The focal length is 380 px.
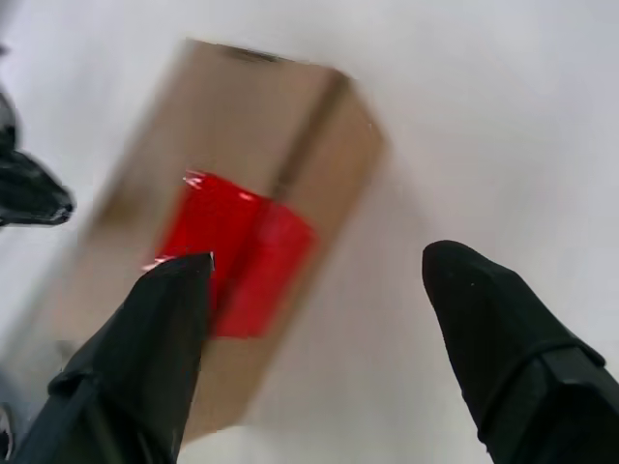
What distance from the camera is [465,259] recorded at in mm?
83

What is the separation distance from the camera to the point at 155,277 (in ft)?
0.250

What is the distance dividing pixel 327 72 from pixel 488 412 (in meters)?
0.120

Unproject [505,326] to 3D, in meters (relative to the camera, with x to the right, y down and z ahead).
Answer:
(0.035, 0.017, 0.064)

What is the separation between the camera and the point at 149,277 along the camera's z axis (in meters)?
0.077

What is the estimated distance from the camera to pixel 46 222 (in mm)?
160

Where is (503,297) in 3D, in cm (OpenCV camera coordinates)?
(3.6, 1.2, 6.7)

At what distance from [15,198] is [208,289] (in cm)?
12.1

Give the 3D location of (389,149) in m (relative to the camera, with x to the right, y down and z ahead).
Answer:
(0.043, -0.038, 0.182)

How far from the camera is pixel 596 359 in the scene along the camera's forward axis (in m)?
0.060

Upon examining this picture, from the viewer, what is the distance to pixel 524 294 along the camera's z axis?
68 mm

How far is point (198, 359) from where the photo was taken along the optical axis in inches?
3.44

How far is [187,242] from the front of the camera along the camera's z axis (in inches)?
5.21

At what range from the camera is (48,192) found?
0.162 metres
